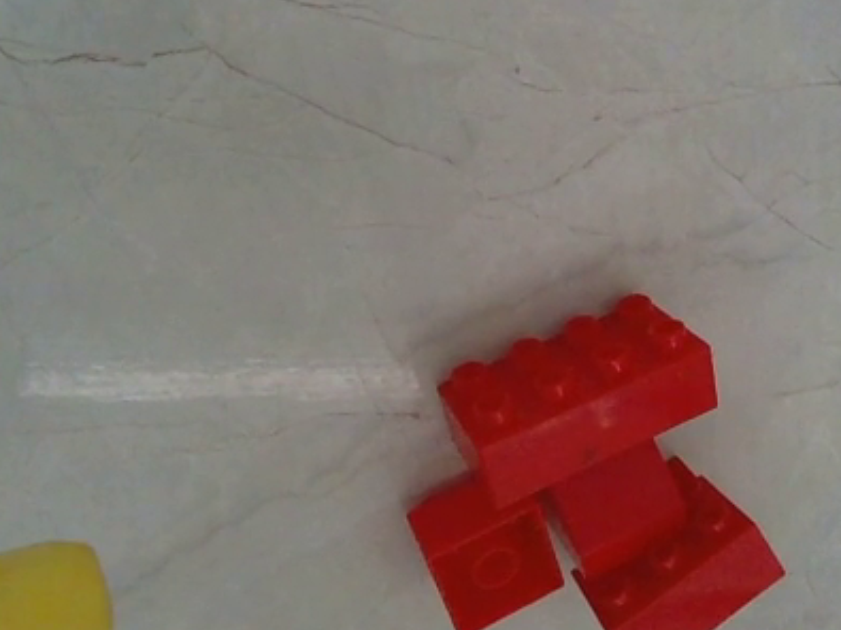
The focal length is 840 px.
If a pan meant to centre the red lego at (580, 394) went the wrong way, which edge of the view would the red lego at (580, 394) drift toward, left or right? right
Would the centre of the photo get closer to the small cube at (618, 505) if the small cube at (618, 505) were nudged slightly leftward? yes
